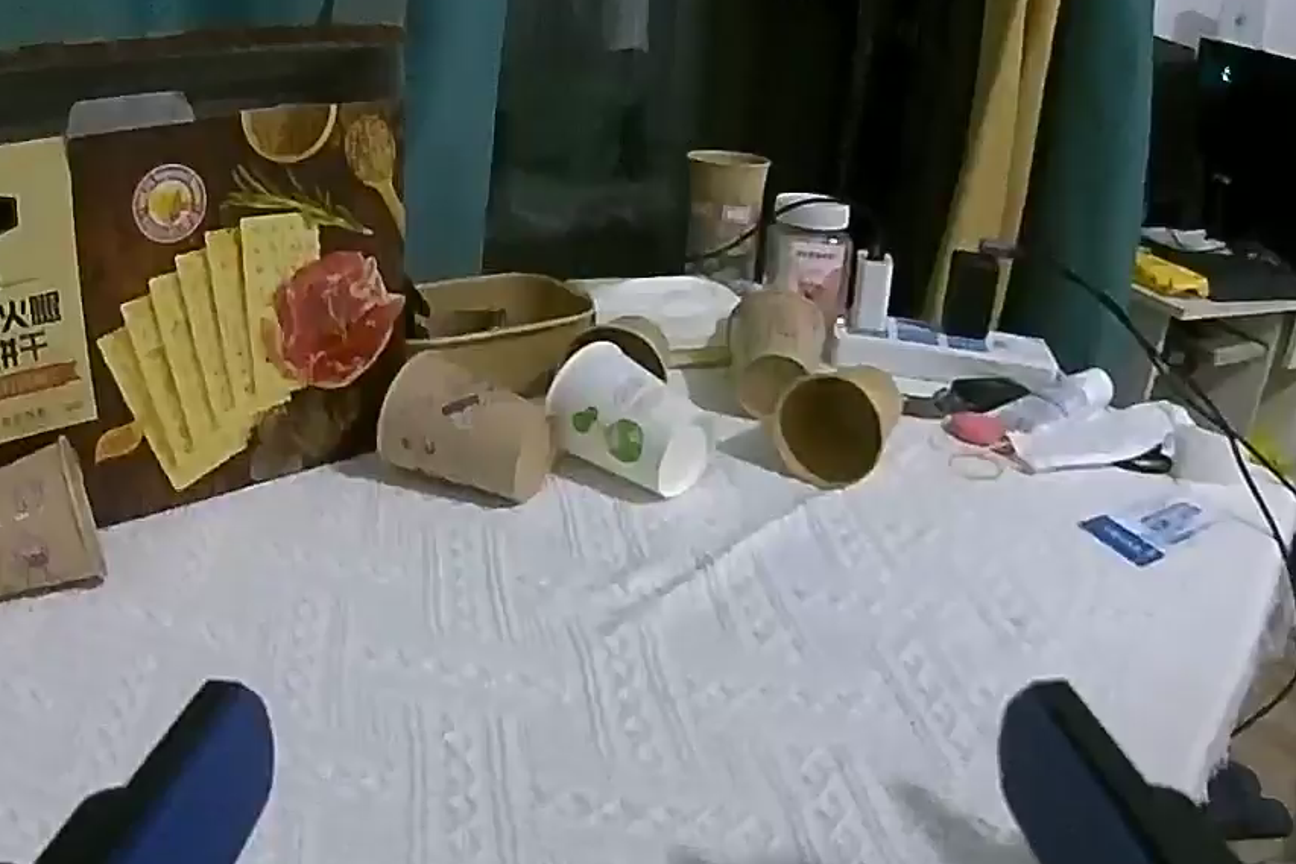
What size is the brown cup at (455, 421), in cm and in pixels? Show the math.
Real size ~ 9.9 cm
Opposite edges: (383, 401), (551, 449)
Size in the image = sqrt((551 - 383)**2 + (449 - 401)**2) = 175 px
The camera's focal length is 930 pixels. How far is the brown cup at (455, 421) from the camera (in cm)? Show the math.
Distance from the camera = focal length * real size / size in the image = 930 * 9.9 / 175 = 52.6 cm
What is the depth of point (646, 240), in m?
1.58
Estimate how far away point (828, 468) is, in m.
0.58
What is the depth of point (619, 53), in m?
1.51
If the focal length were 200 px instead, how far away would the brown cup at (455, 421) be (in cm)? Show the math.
Distance from the camera = focal length * real size / size in the image = 200 * 9.9 / 175 = 11.3 cm
